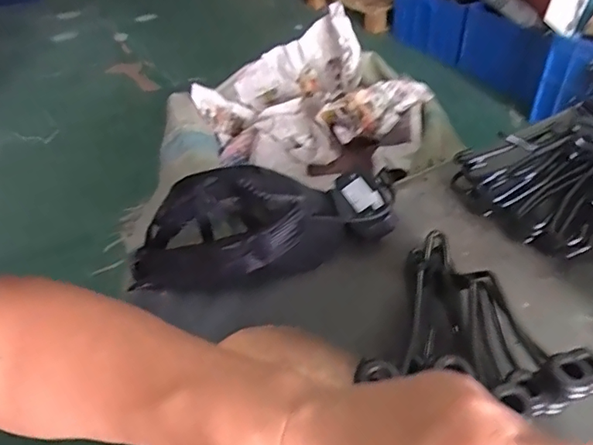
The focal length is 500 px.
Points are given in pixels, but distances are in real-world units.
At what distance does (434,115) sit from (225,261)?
544 millimetres

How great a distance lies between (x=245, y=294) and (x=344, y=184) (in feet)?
0.588

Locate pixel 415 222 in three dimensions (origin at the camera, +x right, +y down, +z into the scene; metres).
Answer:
(0.140, 0.000, 0.592)

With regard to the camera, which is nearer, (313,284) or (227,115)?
(313,284)

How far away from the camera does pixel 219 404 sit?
0.210m

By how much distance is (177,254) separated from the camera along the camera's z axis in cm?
52.2

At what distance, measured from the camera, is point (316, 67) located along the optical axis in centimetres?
116.7

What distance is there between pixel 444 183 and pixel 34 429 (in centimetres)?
52.4

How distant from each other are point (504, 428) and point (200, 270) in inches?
15.18

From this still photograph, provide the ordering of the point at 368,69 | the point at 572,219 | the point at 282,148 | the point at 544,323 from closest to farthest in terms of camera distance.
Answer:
the point at 544,323 < the point at 572,219 < the point at 282,148 < the point at 368,69

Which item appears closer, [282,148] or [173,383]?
[173,383]

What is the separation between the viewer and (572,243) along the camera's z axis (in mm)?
522

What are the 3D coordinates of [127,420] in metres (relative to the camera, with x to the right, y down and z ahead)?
(-0.080, 0.094, 0.238)

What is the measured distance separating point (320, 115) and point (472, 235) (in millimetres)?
453

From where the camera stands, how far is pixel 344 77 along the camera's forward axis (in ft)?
3.640

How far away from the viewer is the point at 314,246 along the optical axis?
1.782ft

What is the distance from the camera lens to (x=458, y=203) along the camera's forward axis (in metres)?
0.617

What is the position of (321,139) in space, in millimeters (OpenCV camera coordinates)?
(48, -158, 955)

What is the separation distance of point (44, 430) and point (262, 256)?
0.288m

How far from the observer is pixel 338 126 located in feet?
3.127

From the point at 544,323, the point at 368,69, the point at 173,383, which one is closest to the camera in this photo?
the point at 173,383

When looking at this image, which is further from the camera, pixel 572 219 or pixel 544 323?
pixel 572 219

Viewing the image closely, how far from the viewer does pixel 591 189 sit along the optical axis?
1.803ft
